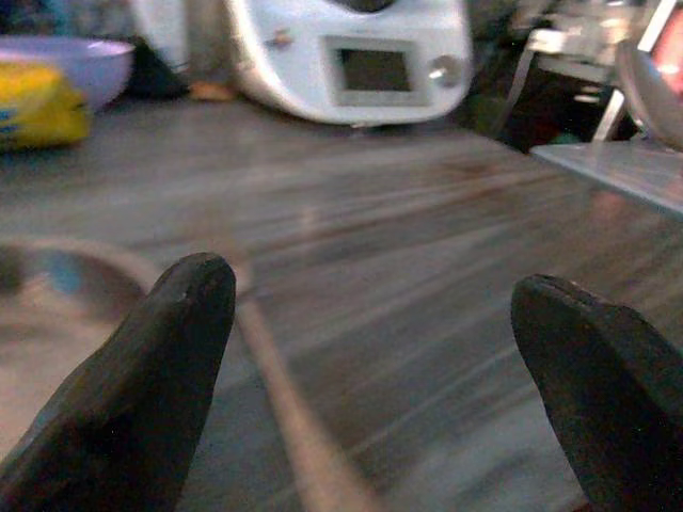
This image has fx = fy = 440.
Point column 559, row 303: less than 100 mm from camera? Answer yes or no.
Yes.
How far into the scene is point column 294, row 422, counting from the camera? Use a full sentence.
The distance from the camera to point column 294, row 422 is 161 mm.
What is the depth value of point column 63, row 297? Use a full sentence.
Point column 63, row 297 is at a depth of 186 mm.
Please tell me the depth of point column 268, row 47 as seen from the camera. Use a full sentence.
The scene depth at point column 268, row 47 is 440 mm.
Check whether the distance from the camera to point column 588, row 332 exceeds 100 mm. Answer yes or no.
No.
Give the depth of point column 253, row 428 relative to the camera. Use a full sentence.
The distance between the lens and point column 253, row 428 is 158 mm.
